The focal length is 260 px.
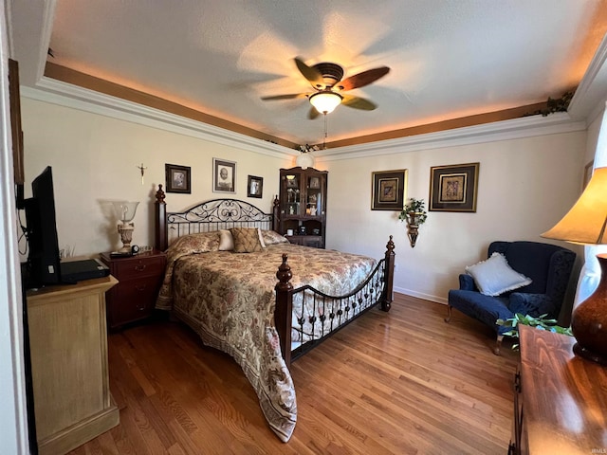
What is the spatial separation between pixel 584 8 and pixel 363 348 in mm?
3009

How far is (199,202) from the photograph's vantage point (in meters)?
3.80

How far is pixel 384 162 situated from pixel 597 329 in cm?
369

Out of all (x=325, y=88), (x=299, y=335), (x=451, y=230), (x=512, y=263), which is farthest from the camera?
(x=451, y=230)

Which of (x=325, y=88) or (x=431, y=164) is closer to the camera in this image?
(x=325, y=88)

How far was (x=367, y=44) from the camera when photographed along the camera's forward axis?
2.05 metres

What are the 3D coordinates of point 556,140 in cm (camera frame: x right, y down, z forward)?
(294, -101, 297)

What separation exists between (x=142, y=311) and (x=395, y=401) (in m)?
2.68

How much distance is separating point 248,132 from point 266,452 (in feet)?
13.9

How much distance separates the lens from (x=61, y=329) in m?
1.39

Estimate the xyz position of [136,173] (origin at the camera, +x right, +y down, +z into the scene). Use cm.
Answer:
(-206, -66, 316)

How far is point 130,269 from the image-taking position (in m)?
2.71

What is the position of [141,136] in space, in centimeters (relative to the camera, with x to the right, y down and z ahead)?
(-200, -112, 317)

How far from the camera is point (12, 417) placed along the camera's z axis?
65 centimetres

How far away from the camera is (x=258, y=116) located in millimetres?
3781

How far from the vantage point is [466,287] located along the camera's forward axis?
3.10 metres

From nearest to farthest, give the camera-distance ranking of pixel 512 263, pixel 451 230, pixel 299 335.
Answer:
pixel 299 335 < pixel 512 263 < pixel 451 230

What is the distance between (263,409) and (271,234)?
2.75m

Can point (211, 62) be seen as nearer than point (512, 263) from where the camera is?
Yes

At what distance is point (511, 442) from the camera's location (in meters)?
1.25

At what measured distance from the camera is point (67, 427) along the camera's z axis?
1448 millimetres

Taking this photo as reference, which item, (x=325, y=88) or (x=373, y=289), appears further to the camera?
(x=373, y=289)

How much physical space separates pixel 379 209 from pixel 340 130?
1.53 meters
